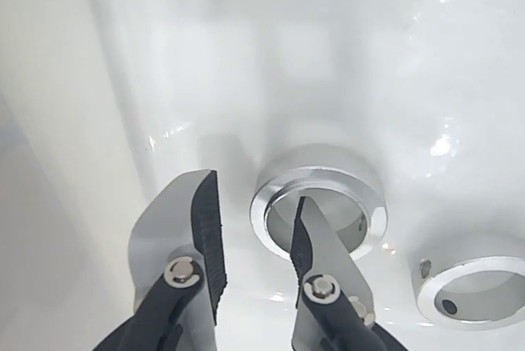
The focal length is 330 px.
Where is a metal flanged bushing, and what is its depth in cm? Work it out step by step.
Location: (343, 185)
Endpoints: (252, 200), (384, 202)
Span in the image = √((384 - 252)² + (202 - 200)²) = 132 px
Physical span ≈ 4.7 cm
Depth = focal length × physical span / span in the image = 330 × 4.7 / 132 = 11.8 cm
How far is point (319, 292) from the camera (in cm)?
8.8
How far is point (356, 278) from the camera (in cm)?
9.6
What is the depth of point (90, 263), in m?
0.19
